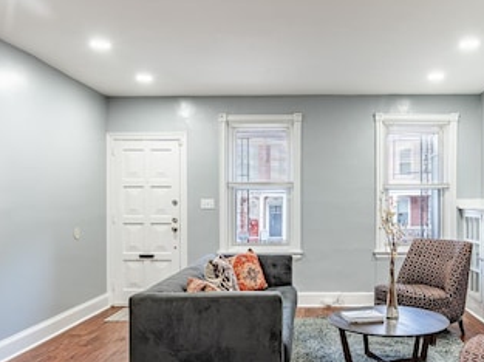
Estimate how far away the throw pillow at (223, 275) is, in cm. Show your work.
Edge pixels: (221, 255), (221, 291)
True span ~ 26.0 cm
Apparent span = 291 - 255 = 36 px
Focal length ~ 440 px
Depth = focal length * true span / apparent span = 440 * 26.0 / 36 = 317.8 cm
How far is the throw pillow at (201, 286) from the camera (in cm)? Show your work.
Edge pixels: (186, 290), (217, 288)
True span ~ 18.9 cm
Apparent span = sqrt((217 - 186)**2 + (290 - 288)**2) = 31 px
Depth = focal length * true span / apparent span = 440 * 18.9 / 31 = 268.3 cm
